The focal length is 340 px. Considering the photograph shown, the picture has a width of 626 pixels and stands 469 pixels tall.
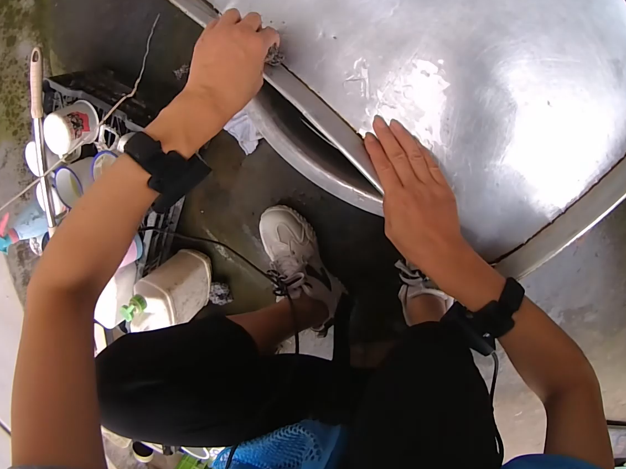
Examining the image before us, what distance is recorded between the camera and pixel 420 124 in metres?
0.36

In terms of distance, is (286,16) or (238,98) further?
(286,16)

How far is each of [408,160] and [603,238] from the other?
1.465ft

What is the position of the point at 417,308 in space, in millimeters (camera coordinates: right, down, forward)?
(144, 102, 444)

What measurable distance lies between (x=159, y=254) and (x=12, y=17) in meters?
0.63

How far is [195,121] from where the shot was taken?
26.5cm

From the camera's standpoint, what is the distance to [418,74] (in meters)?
0.33

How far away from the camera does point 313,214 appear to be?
2.020 feet

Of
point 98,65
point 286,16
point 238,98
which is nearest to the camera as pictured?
point 238,98

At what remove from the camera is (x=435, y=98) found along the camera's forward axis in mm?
338

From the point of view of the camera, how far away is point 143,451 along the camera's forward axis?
127.9 centimetres

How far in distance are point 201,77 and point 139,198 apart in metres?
0.12

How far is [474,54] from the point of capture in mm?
299

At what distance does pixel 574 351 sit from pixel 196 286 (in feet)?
2.18

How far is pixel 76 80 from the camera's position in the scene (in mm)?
489

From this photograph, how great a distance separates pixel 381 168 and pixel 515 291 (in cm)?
19.3

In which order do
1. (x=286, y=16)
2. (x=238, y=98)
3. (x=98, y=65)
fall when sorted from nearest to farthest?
(x=238, y=98) → (x=286, y=16) → (x=98, y=65)

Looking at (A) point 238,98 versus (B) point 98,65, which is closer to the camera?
(A) point 238,98

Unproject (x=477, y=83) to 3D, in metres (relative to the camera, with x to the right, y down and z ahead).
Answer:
(0.182, -0.159, 0.311)

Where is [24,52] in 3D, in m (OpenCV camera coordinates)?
(-0.608, -0.380, 0.446)

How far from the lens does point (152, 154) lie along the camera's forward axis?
0.794ft

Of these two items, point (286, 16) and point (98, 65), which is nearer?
point (286, 16)

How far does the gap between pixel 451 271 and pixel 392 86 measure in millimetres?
210
